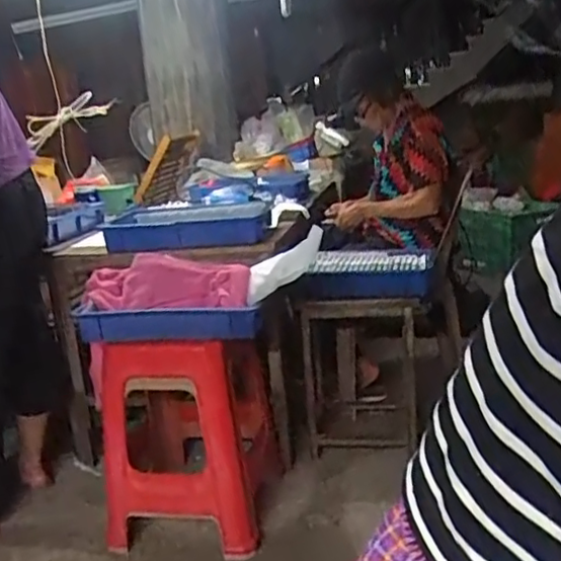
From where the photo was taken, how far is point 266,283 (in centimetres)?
132.4

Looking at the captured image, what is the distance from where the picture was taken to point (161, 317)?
1.353 meters

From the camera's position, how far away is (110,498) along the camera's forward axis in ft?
5.163

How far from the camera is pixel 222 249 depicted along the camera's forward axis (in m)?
1.538

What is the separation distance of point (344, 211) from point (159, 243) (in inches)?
25.69

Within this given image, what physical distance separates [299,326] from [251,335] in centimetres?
29.0

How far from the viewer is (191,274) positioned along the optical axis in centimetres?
141.1

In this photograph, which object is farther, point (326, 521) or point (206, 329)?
point (326, 521)

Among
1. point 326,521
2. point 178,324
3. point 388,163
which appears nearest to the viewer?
point 178,324

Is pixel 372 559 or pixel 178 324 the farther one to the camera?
pixel 178 324

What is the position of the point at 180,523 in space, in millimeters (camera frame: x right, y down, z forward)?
(-230, 560, 1493)

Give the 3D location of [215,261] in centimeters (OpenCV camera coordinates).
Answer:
(-14.7, -4.2, 145.0)

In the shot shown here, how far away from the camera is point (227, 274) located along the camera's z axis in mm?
1368

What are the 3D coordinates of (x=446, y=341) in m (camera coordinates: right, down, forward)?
(0.541, 0.200, 2.103)

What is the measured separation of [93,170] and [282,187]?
70.6 centimetres

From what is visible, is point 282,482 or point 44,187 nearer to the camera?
point 282,482

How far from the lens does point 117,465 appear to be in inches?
59.71

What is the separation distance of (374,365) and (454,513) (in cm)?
181.6

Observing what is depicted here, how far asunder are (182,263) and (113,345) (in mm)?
234

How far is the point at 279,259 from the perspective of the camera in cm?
130.7

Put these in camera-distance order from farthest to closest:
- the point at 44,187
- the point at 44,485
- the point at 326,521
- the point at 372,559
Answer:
the point at 44,187, the point at 44,485, the point at 326,521, the point at 372,559

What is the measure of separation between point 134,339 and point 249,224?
0.436 metres

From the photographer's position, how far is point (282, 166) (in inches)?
95.19
